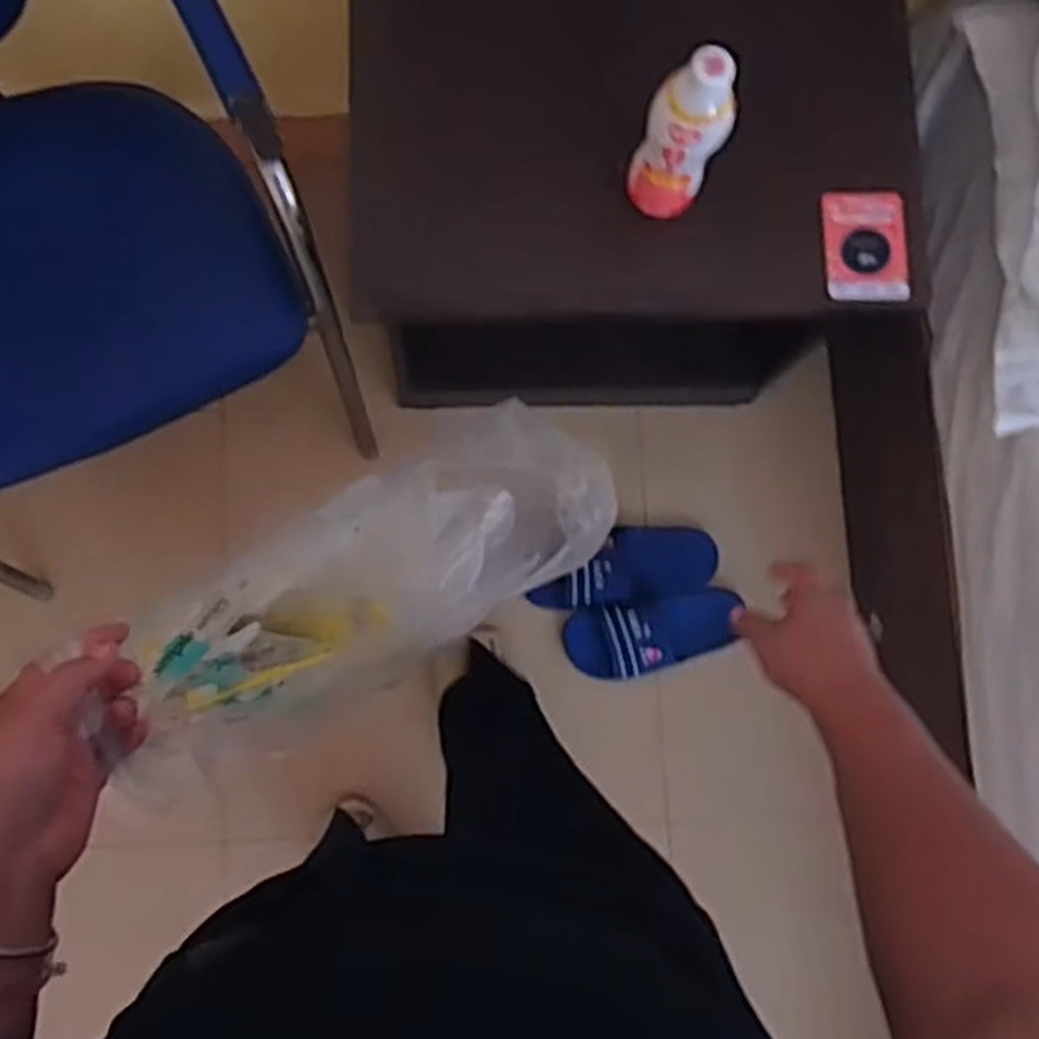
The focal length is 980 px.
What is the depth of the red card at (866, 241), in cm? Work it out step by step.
Edges: (866, 192), (866, 303)
Actual size ≈ 10.6 cm
Apparent size = 303 - 192 = 111 px
Depth = focal length · actual size / apparent size = 980 · 10.6 / 111 = 93.6 cm
